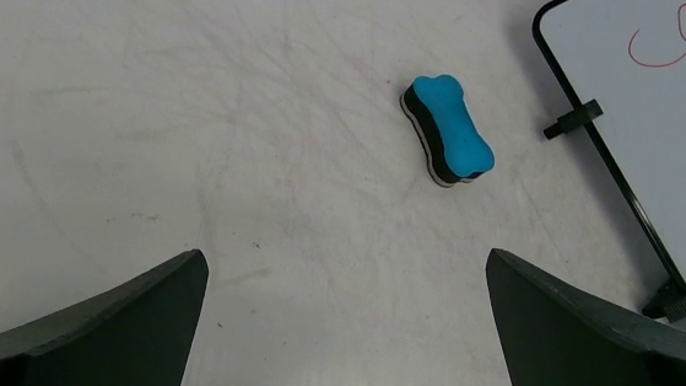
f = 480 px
To tow the blue eraser closer to the centre of the photo, which side of it should the rope be tied to, left or right?
left
If every pixel's x were replaced by width minus x, which side would the blue eraser land on, left or right?
left
